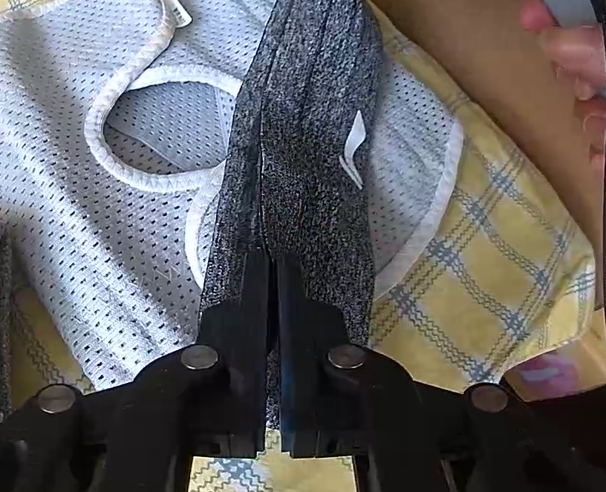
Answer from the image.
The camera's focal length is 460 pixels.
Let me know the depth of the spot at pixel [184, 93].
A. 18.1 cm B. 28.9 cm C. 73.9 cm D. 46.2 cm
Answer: A
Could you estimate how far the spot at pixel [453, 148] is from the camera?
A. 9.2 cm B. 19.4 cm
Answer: B
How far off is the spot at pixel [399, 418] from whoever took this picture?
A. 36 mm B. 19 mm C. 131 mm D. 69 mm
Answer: D
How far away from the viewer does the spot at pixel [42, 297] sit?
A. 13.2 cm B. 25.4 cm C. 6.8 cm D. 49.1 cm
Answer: A
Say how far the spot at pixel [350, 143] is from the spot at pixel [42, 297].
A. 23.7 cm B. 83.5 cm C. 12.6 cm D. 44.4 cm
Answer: C
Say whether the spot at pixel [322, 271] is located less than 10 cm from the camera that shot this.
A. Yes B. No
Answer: B
